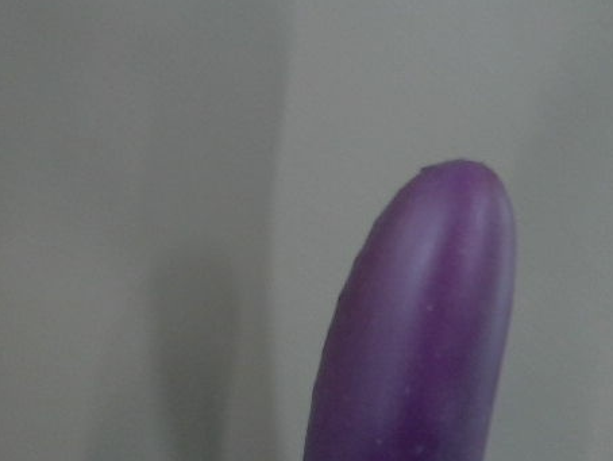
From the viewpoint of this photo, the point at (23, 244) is 0.217 meters away.
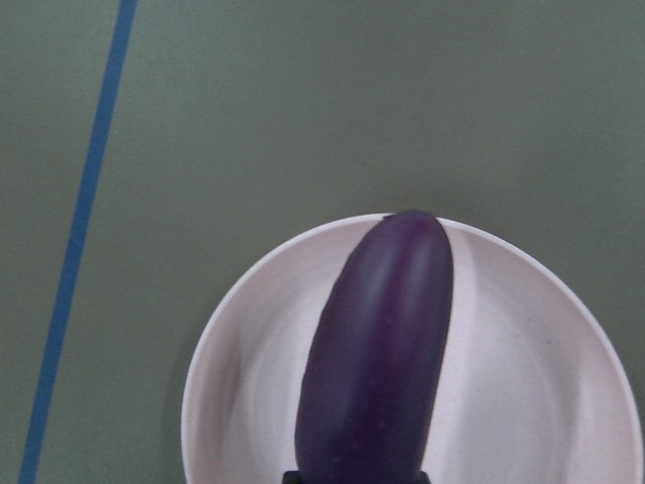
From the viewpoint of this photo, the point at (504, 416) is 0.221 meters away.
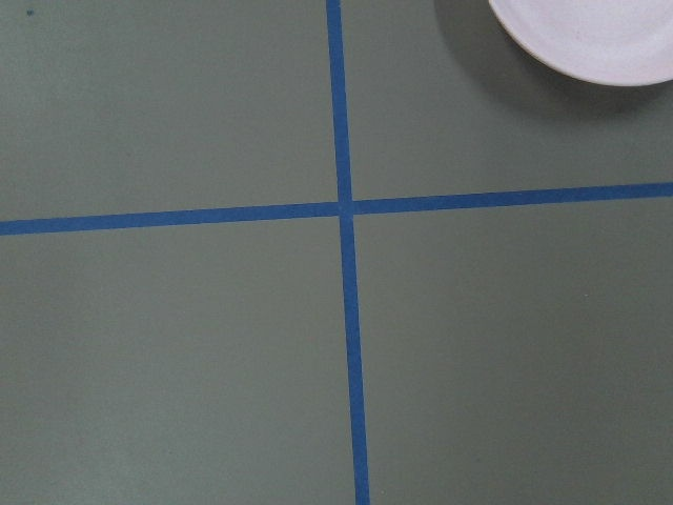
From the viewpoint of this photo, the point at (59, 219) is 0.351 meters away.
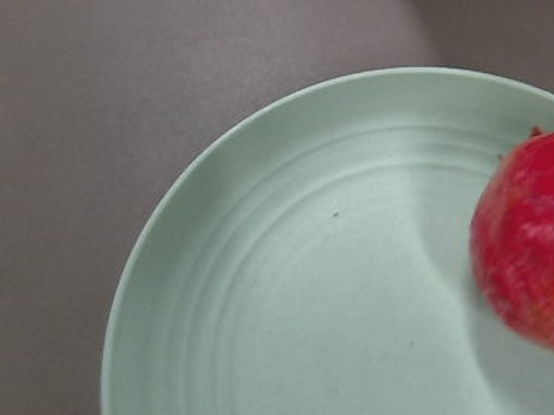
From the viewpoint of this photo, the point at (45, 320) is 0.276 meters away.
